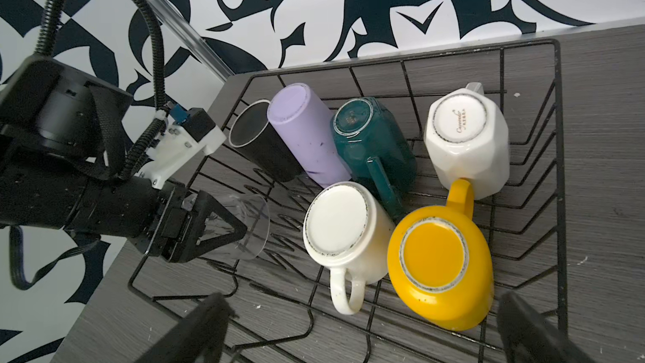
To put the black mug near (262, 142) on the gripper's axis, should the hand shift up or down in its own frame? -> It's down in the gripper's frame.
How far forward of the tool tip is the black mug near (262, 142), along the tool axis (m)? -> 0.290 m in the pointing direction.
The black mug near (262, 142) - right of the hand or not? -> no
